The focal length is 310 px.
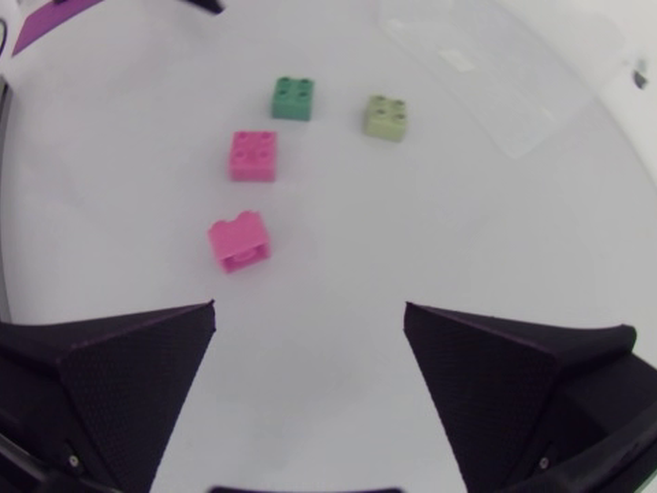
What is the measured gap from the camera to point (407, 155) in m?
0.241

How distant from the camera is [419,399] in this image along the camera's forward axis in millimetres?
179

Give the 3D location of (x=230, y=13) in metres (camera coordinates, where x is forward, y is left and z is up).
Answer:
(0.289, 0.117, 0.286)

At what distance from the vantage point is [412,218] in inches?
8.74

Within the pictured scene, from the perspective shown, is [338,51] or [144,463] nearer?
[144,463]

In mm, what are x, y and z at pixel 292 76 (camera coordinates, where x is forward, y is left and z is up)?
(256, 32, 158)

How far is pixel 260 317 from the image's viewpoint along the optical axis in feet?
0.605

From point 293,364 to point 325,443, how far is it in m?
0.054

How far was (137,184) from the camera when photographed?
201 mm

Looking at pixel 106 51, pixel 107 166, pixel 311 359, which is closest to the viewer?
pixel 311 359

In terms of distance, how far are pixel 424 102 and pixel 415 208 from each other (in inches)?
4.82

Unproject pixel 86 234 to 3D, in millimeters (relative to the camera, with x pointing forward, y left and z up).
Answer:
(181, 180, 6)

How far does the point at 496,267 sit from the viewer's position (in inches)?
8.62

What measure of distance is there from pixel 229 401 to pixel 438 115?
0.290 metres

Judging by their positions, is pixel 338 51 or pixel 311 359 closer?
pixel 311 359

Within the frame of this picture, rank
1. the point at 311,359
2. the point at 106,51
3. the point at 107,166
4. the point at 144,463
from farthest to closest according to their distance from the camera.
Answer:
1. the point at 106,51
2. the point at 107,166
3. the point at 311,359
4. the point at 144,463

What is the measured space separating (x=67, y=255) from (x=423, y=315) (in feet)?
0.783

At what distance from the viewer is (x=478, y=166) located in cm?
25.0

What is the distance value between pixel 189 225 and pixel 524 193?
0.944 ft

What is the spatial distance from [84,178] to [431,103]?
1.062 ft

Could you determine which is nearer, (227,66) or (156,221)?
(156,221)

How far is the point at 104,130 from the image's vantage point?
0.697 ft

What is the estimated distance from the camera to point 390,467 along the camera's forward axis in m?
0.161
